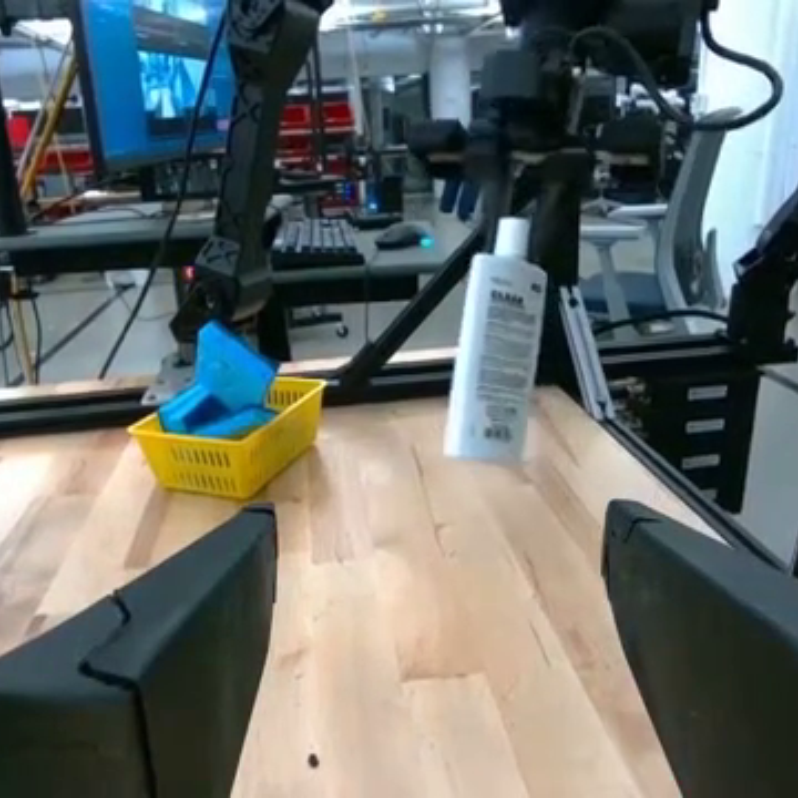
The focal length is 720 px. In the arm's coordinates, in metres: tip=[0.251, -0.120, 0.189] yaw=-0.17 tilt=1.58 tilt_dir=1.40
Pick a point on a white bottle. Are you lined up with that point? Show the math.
White bottle: at (499, 344)
Where the gripper would land if lowered vertically: below the image
Gap right in the image ≈ 0.071 m
Gap up in the image ≈ 0.403 m
Image right, in the arm's axes = (cos(yaw), sin(yaw)) = (cos(-0.17), sin(-0.17)) = (0.986, -0.169)
Image up, in the arm's axes = (-sin(yaw), cos(yaw)) = (0.169, 0.986)
Move = gap right × image right + gap up × image up = 0.071 × (0.986, -0.169) + 0.403 × (0.169, 0.986) = (0.138, 0.385) m
Target = tip + move = (0.251, -0.120) + (0.138, 0.385) = (0.389, 0.265) m
Distance to move = √(0.138² + 0.385²) = 0.409 m
Lined up (within 0.02 m)? 0.409 ≥ 0.02, so no
